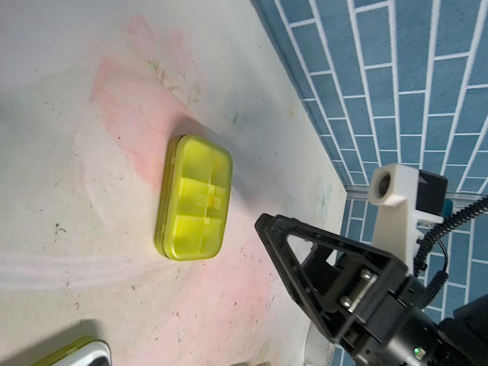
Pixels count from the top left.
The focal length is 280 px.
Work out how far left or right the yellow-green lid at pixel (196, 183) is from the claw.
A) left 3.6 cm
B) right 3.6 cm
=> A
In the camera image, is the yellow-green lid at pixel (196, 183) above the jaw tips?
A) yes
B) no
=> A
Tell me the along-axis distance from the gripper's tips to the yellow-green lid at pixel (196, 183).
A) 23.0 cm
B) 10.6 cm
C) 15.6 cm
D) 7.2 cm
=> C
